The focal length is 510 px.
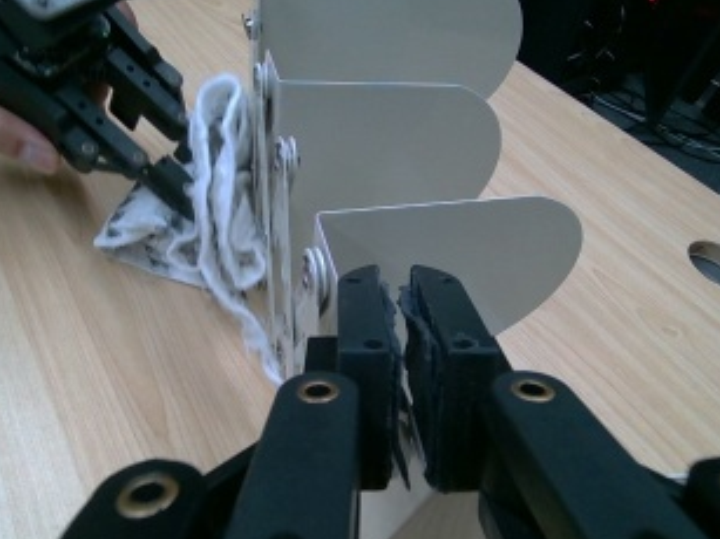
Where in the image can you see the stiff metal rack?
(420, 167)

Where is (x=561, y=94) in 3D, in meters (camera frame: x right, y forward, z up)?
(0.205, 0.519, 0.177)

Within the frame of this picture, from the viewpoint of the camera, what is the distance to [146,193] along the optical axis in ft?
0.908

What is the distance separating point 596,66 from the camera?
1.792 metres

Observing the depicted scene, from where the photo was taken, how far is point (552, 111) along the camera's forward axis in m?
0.496

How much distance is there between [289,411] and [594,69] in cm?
204.7

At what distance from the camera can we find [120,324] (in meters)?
0.277

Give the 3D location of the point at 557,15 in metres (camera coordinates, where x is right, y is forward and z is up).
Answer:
(0.578, 1.498, 0.747)

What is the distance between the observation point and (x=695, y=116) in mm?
1894

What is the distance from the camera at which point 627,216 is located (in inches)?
15.94

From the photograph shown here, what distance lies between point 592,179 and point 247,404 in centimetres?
34.0

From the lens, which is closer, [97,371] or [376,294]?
[376,294]

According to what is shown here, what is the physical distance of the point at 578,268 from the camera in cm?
35.9

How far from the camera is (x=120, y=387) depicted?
0.833 ft

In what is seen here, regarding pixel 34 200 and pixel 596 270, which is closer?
pixel 34 200

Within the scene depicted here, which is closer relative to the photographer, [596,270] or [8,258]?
[8,258]

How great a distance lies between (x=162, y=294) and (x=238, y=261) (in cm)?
6.6

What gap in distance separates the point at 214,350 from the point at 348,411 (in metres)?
0.225
